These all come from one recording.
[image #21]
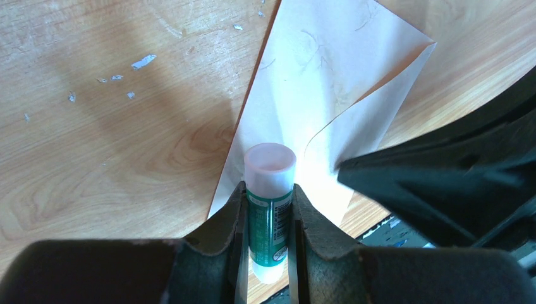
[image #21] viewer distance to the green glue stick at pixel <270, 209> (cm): 11
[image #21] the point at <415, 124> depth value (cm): 21
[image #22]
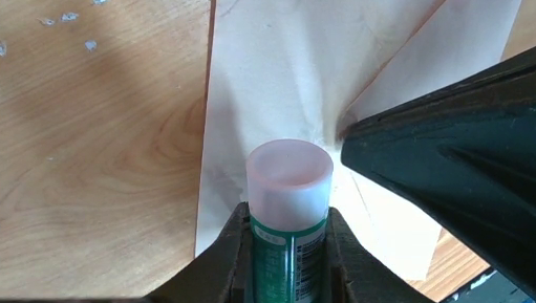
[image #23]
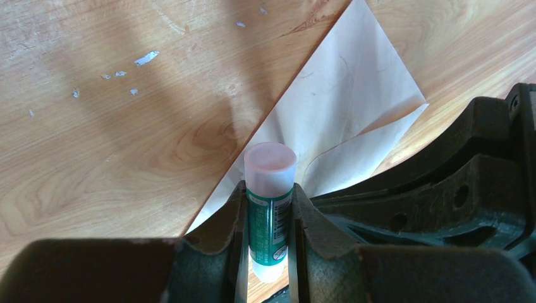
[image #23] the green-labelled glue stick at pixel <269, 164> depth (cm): 10
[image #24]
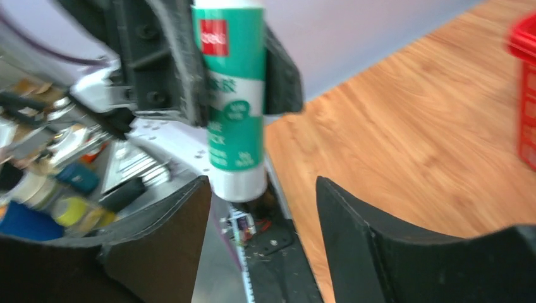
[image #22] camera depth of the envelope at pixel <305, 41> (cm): 13
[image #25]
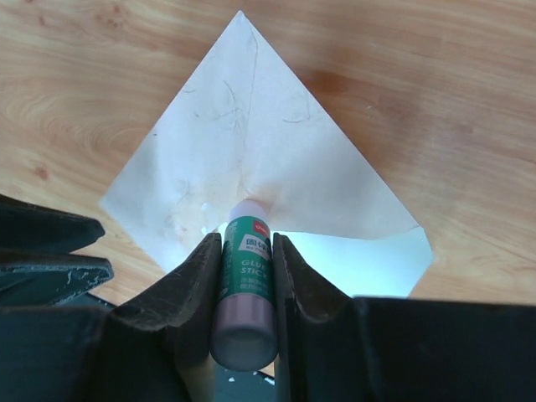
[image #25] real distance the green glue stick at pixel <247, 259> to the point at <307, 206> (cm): 6
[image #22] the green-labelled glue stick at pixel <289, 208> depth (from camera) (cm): 10
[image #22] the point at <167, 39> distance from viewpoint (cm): 12
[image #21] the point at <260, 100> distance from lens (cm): 13
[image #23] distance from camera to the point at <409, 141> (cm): 21
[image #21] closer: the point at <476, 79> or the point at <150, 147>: point at <150, 147>
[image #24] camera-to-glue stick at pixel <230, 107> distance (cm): 8
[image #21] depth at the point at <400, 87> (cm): 17
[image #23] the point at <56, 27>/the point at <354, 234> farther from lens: point at <354, 234>
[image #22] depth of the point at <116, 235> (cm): 14
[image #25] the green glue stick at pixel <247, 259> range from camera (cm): 12
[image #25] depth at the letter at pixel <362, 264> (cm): 18
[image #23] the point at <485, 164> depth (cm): 8
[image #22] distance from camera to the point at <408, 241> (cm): 20
